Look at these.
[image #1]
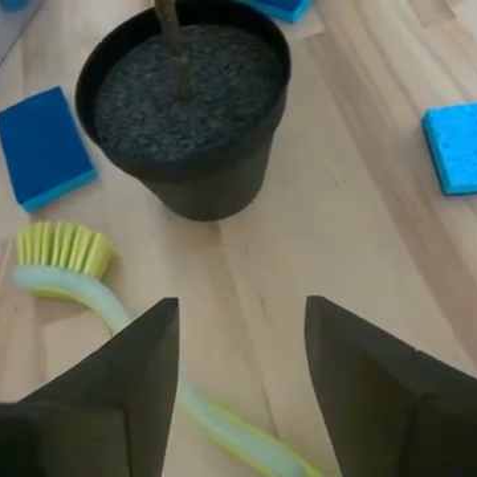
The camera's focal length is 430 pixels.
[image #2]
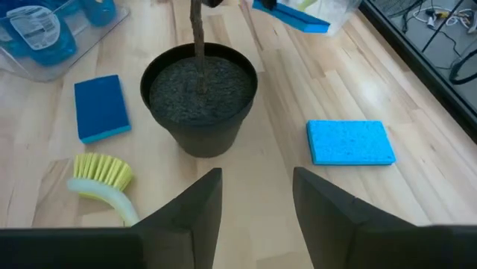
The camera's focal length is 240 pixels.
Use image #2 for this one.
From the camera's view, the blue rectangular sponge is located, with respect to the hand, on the right.
